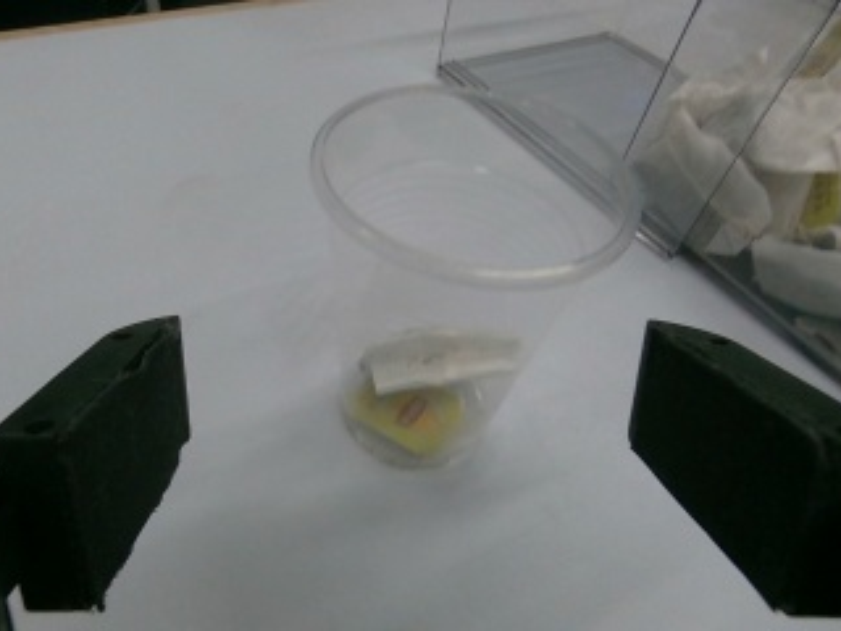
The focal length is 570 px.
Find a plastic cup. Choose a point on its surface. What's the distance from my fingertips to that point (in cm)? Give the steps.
Where the fingertips would meet: at (406, 348), depth ≈ 11.2 cm
Plastic cup: at (479, 216), depth ≈ 15.6 cm
Ahead = object depth - fingertip depth = 15.6 - 11.2 = 4.4 cm
Right of the fingertips ≈ 2.4 cm
Down from the fingertips ≈ -3.4 cm
Distance = sqrt(ahead^2 + right^2 + down^2) = sqrt(4.4^2 + 2.4^2 + (-3.4)^2) = 6.1 cm
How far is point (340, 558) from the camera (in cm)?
15.5
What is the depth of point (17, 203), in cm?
24.1
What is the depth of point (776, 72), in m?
0.188
